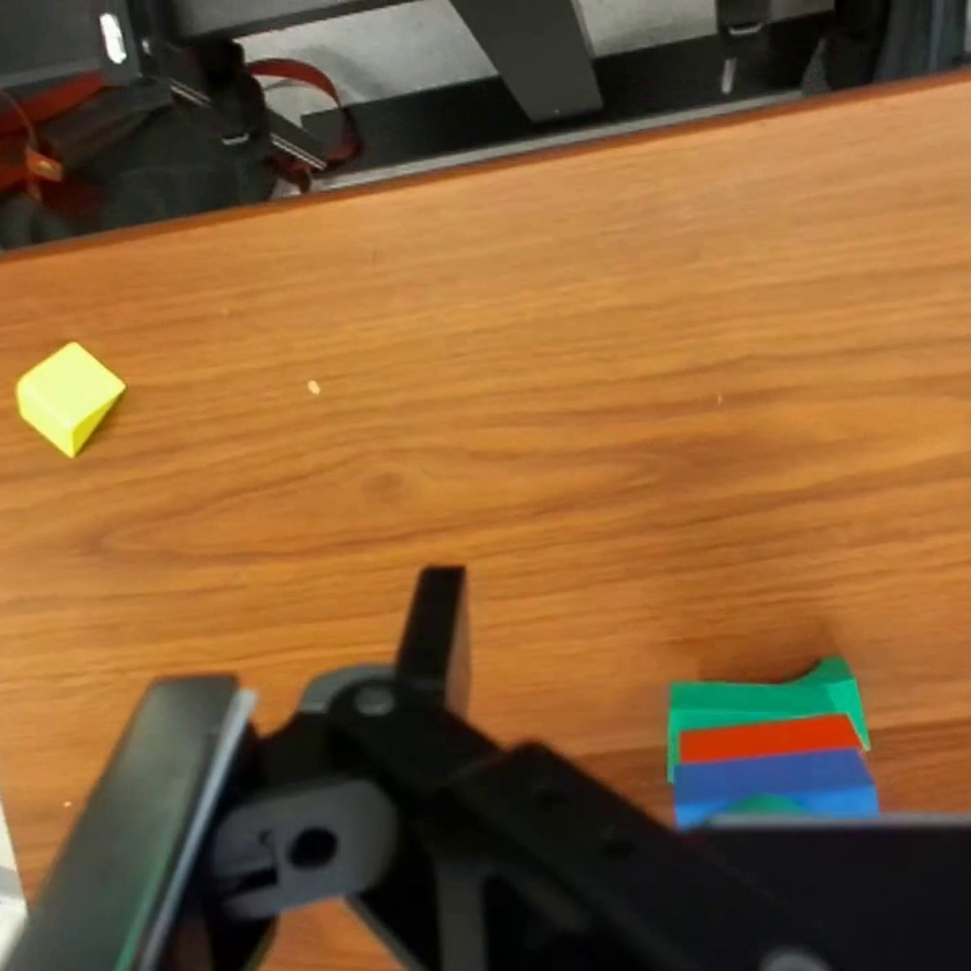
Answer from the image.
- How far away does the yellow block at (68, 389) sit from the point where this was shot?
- 40.8 cm.
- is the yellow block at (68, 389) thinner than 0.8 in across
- No.
